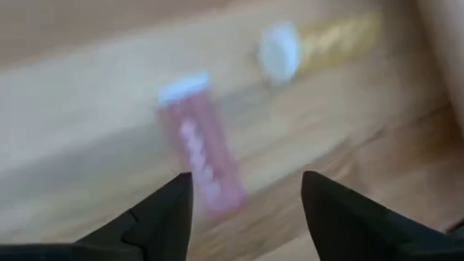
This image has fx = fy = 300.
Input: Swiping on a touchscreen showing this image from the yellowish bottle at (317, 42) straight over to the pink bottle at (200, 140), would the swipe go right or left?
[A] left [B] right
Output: [A] left
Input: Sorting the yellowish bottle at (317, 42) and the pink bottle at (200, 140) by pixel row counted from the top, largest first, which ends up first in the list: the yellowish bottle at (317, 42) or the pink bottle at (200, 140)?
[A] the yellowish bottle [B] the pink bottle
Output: [B] the pink bottle
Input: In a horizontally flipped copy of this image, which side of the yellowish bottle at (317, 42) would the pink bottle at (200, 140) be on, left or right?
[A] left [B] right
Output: [B] right
